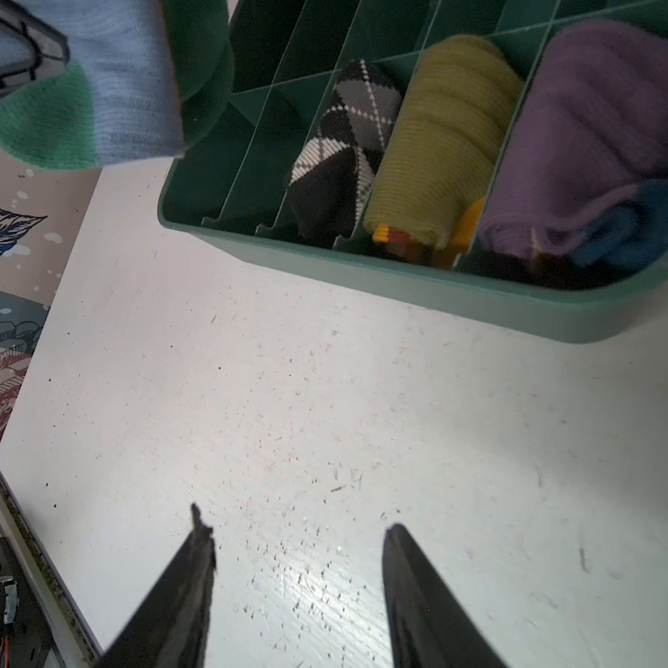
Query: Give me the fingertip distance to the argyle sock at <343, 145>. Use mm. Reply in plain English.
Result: Right now, the argyle sock at <343, 145> is 177 mm from the gripper tips.
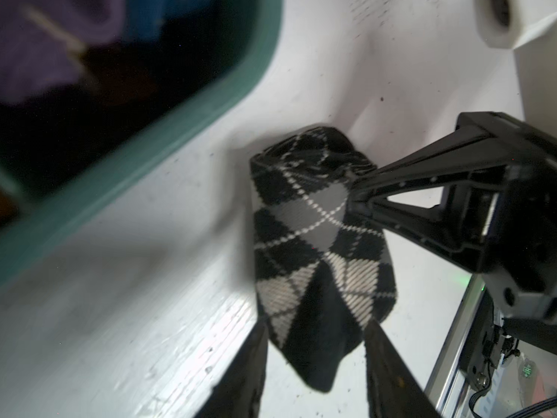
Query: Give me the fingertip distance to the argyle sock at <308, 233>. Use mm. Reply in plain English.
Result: Right now, the argyle sock at <308, 233> is 38 mm from the gripper tips.
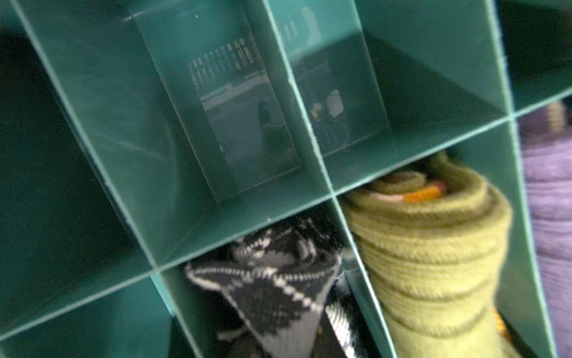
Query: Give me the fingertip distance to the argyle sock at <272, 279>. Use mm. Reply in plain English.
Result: Right now, the argyle sock at <272, 279> is 41 mm from the gripper tips.
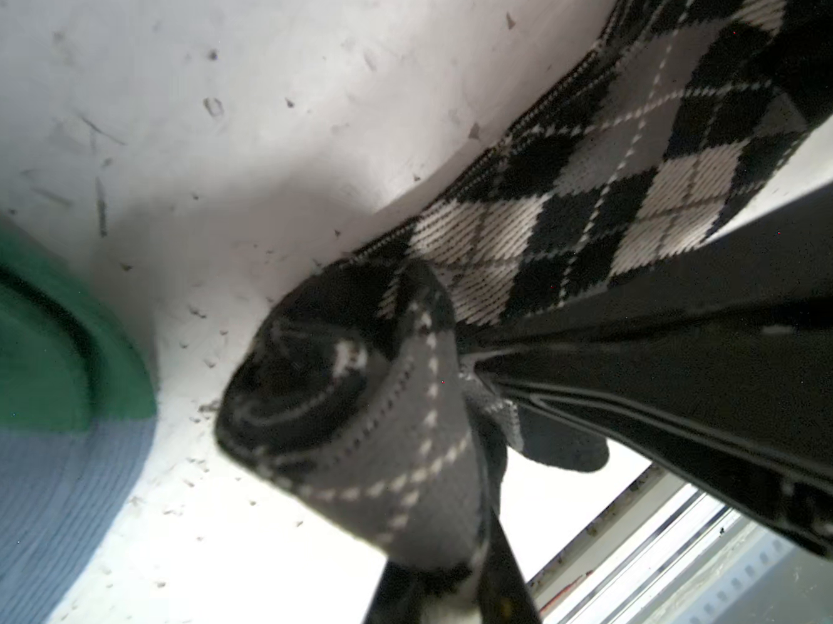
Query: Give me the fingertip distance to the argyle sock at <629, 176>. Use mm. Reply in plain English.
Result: Right now, the argyle sock at <629, 176> is 95 mm from the gripper tips.
